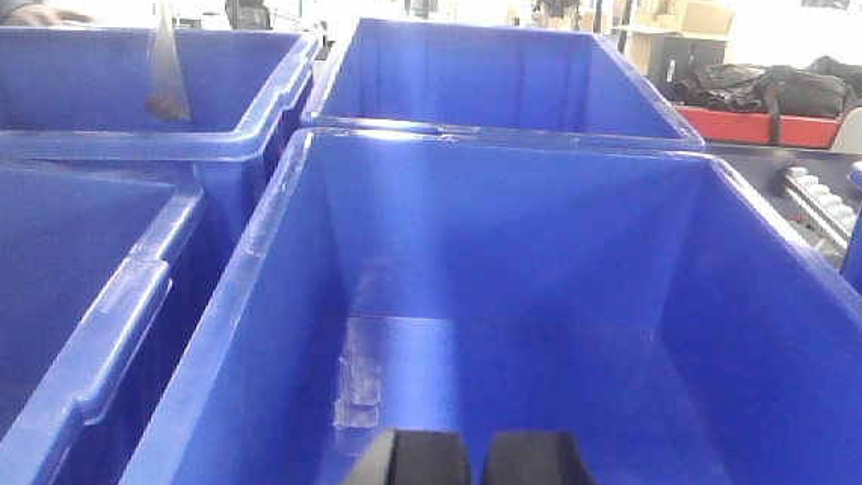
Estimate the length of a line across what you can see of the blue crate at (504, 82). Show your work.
Real size ≈ 35.0 cm
Edge pixels: (322, 71), (659, 93)
Apparent size = √((659 − 322)² + (93 − 71)²) = 338 px
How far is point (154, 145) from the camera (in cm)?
49.2
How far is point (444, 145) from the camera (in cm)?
59.9
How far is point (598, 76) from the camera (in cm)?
97.2
